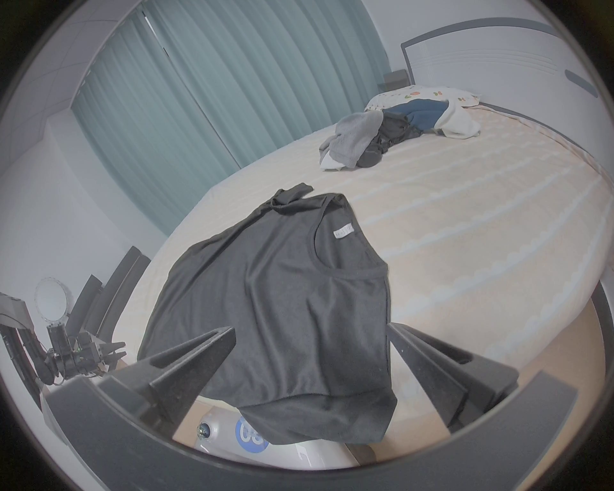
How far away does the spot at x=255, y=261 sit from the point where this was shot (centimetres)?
Approx. 30.4 cm.
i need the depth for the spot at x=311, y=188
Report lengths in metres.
Approx. 0.402 m.
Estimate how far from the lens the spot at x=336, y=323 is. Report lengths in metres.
Approx. 0.167 m.
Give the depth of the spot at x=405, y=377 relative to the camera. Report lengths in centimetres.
Approx. 11.1 cm.
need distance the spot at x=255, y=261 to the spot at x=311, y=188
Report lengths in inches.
Approx. 8.9 in.
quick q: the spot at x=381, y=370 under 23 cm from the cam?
Yes.
